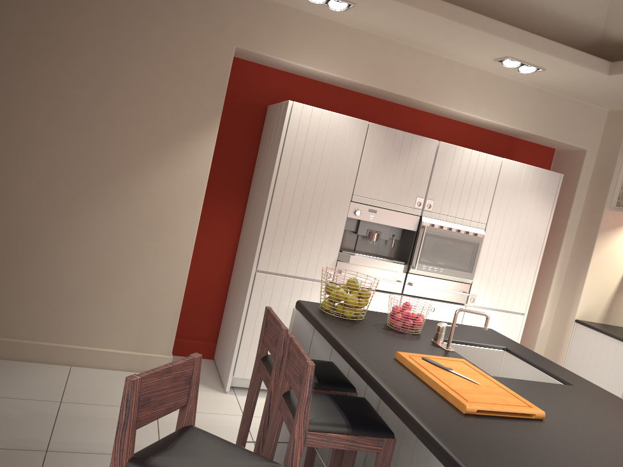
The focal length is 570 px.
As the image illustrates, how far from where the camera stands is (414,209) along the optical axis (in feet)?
15.0

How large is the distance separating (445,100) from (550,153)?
1.61 meters

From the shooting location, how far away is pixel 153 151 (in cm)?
419

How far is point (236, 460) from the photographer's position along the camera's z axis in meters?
1.90

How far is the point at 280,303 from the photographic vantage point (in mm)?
4356

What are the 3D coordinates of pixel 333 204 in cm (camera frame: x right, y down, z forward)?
(17, -23, 435)

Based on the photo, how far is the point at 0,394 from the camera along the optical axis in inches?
142

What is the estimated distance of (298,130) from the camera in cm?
418

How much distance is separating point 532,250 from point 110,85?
12.1 feet

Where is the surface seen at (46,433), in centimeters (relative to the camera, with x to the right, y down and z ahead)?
(-151, 114, 326)

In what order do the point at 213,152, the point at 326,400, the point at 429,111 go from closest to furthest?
the point at 326,400 < the point at 213,152 < the point at 429,111

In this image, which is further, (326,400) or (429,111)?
(429,111)

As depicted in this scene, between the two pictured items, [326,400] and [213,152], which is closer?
[326,400]

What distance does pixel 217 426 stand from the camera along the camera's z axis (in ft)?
12.5

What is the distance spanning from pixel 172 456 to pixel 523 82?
4.45m

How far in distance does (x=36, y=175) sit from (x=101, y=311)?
1090mm

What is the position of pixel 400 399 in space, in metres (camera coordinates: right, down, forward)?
(0.33, 0.61, 2.09)

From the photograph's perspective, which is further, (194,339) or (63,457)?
(194,339)

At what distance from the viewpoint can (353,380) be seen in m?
3.52

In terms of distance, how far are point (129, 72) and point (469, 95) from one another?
110 inches

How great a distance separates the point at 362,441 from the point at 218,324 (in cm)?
279

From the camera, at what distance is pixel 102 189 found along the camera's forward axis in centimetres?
414

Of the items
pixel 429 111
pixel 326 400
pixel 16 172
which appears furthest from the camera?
pixel 429 111
